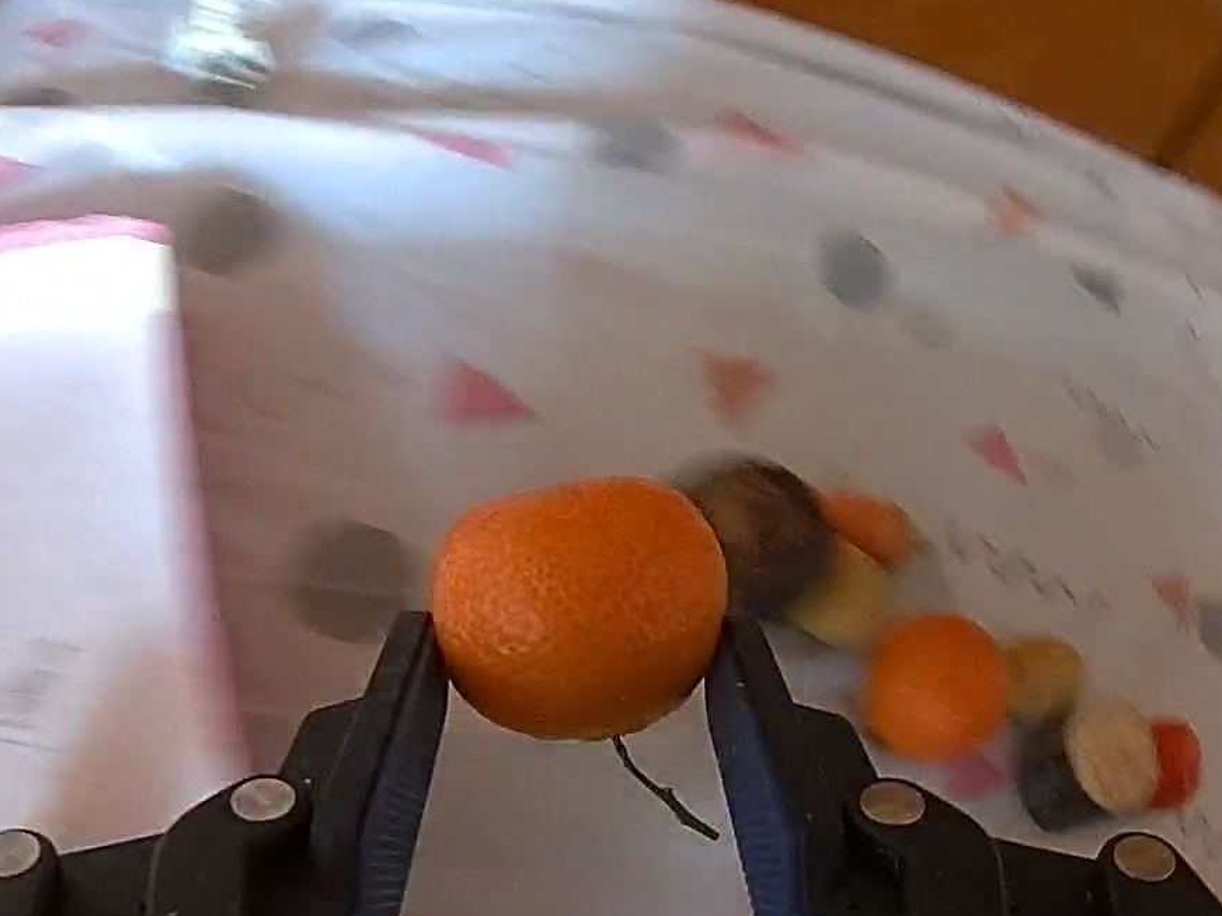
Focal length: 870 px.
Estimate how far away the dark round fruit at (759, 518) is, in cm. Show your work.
True span: about 3.7 cm
Endpoints: (733, 459), (795, 600)
Apparent span = sqrt((795 - 733)^2 + (600 - 459)^2) = 154 px
Depth = focal length * true span / apparent span = 870 * 3.7 / 154 = 20.9 cm
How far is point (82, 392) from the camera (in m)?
0.196
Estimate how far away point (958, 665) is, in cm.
18.5
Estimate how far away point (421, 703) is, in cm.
9.7
